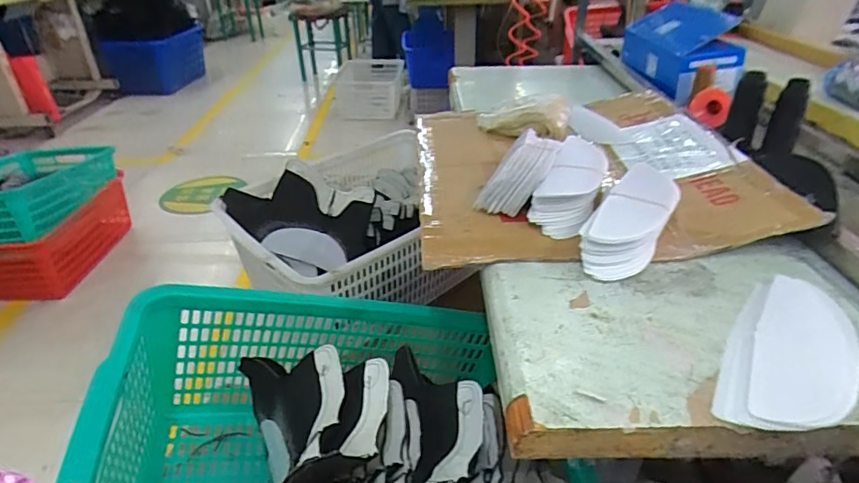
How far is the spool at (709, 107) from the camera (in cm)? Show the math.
Opposite edges: (687, 106), (730, 106)
Actual size ≈ 7.9 cm
Size in the image = 730 - 687 = 43 px
Focal length ≈ 520 px
Depth = focal length · actual size / size in the image = 520 · 7.9 / 43 = 95.5 cm
